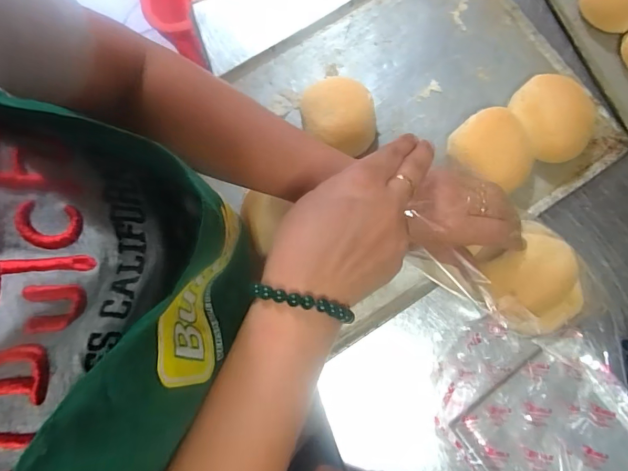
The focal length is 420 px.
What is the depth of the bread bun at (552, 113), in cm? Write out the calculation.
Edges: (535, 75), (577, 156)
Actual span ≈ 10.1 cm
Span in the image = sqrt((577 - 535)^2 + (156 - 75)^2) = 91 px
Distance from the camera = focal length * actual span / span in the image = 420 * 10.1 / 91 = 46.6 cm
